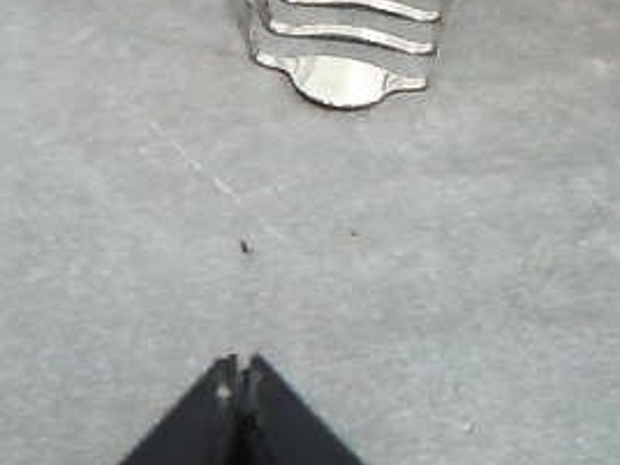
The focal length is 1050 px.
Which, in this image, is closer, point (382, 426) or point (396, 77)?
point (382, 426)

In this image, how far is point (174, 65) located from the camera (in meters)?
0.313

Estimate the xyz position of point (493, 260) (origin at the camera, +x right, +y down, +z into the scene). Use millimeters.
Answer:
(45, 7, 262)

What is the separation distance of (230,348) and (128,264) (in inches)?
1.41

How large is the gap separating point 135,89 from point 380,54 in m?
0.076

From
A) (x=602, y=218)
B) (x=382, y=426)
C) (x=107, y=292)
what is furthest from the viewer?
(x=602, y=218)

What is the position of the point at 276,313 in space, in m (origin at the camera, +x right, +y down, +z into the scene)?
(-0.008, 0.019, 0.246)

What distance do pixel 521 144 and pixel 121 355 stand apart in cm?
12.8

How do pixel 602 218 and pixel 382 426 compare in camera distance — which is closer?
pixel 382 426

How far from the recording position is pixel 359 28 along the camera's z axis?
0.330 meters

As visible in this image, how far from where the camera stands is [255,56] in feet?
1.040

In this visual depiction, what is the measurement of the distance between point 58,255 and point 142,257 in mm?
21

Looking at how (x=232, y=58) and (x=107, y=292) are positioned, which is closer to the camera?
(x=107, y=292)

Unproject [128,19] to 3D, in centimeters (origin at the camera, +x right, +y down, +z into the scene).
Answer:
(-5.8, -6.8, 33.0)

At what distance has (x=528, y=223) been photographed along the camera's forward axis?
10.70 inches

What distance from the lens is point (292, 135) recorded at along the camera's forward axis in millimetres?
292

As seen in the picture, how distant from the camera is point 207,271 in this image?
9.99 inches

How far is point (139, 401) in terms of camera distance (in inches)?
8.90

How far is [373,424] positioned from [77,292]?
7.6cm

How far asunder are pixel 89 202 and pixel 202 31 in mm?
84

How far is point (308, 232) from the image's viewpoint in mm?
265

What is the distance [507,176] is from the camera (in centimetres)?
28.4

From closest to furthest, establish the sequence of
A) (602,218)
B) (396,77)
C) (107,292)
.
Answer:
(107,292)
(602,218)
(396,77)
